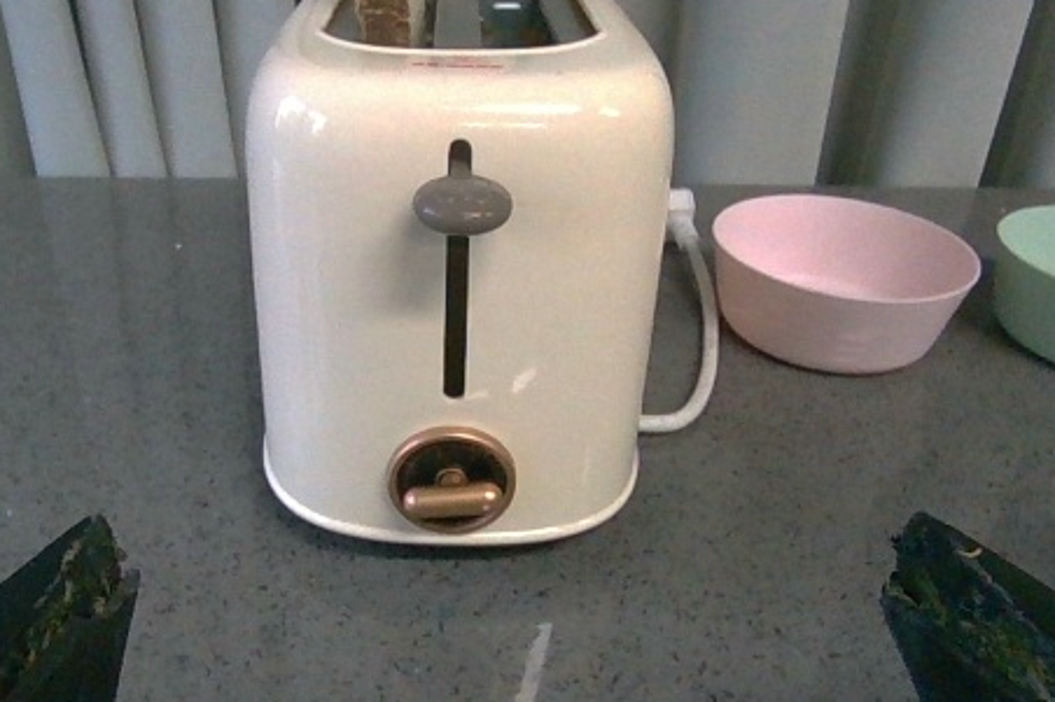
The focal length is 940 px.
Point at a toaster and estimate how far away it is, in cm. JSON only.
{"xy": [458, 192], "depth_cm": 23.1}
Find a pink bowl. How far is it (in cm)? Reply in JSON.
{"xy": [815, 297], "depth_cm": 39.4}
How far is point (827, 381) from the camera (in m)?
0.41
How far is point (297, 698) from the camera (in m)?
0.27
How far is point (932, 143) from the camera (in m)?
0.62
